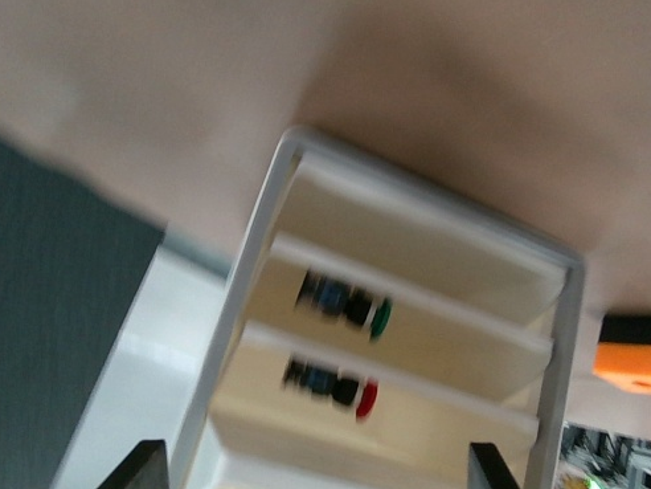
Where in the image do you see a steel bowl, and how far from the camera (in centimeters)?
Not visible
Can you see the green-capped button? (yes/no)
Yes
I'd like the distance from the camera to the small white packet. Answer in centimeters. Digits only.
Not in this picture
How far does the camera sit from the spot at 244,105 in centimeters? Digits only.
39.7
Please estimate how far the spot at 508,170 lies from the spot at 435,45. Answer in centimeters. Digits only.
12.0
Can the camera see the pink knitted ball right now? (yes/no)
No
